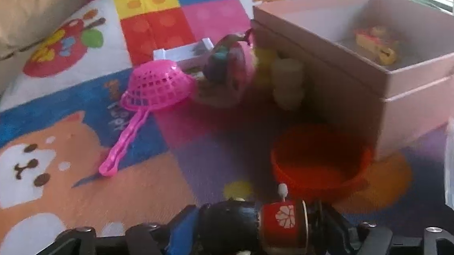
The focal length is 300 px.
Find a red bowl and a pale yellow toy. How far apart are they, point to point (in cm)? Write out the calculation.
Red bowl: pixel (319, 160), depth ≈ 20.3 cm
Pale yellow toy: pixel (287, 79), depth ≈ 23.9 cm
Difference in the image plane ≈ 6.4 cm
Depth difference = 23.9 - 20.3 = 3.6 cm
Total distance = √(difference in the image plane² + depth difference²) = √(6.4² + 3.6²) = 7.3 cm
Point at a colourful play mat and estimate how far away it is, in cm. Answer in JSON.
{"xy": [75, 194], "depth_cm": 19.4}
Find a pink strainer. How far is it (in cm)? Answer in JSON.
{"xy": [152, 98], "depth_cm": 27.2}
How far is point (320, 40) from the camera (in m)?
0.209
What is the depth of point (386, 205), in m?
0.171
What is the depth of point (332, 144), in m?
0.210
